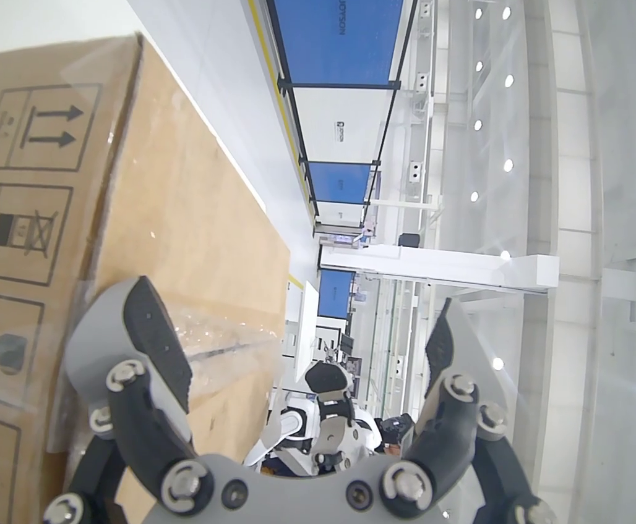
So how far away from us is the spot at (574, 466) in this picture? (in centimetres)
=> The depth is 406.7 cm.
So how far away from us is the spot at (348, 456) in this picture? (in centimetres)
=> The depth is 31.6 cm.
So how far away from us is the spot at (86, 398) in this picture? (in centimetres)
=> The depth is 7.7 cm.
So how far away from us is the spot at (563, 264) in this picture? (in centimetres)
=> The depth is 463.7 cm.
